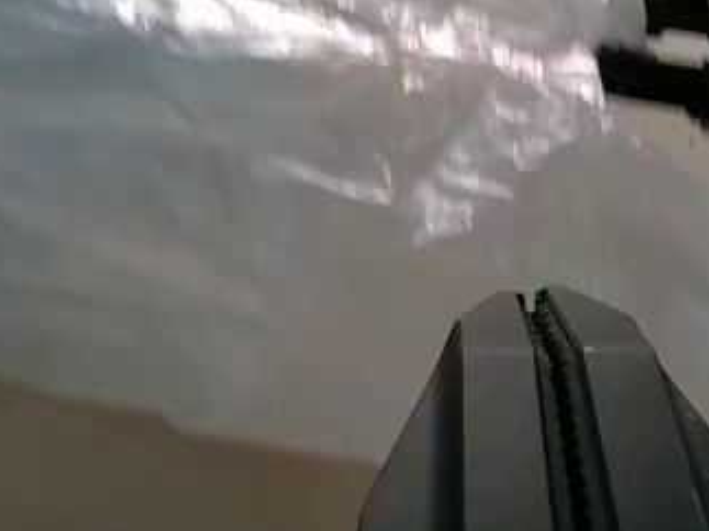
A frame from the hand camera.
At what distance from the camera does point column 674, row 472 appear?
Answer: 6.4 centimeters
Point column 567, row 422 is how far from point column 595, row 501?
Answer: 0.8 centimeters
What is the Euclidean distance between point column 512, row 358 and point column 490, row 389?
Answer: 0.5 centimeters
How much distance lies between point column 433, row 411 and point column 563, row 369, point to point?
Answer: 1.2 centimeters
